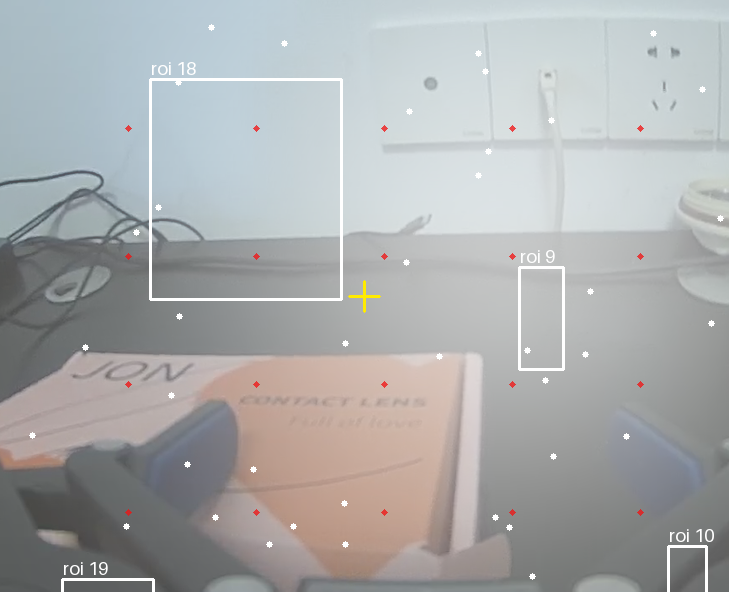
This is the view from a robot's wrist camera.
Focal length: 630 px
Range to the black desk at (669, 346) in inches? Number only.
11.9
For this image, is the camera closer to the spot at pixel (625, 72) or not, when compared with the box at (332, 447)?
no
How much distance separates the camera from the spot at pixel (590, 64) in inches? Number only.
15.7
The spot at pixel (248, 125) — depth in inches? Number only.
19.5
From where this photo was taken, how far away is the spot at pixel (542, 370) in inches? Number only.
12.1
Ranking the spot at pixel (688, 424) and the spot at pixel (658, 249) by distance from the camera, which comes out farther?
spot at pixel (658, 249)
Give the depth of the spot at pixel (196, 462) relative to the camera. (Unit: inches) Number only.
4.6
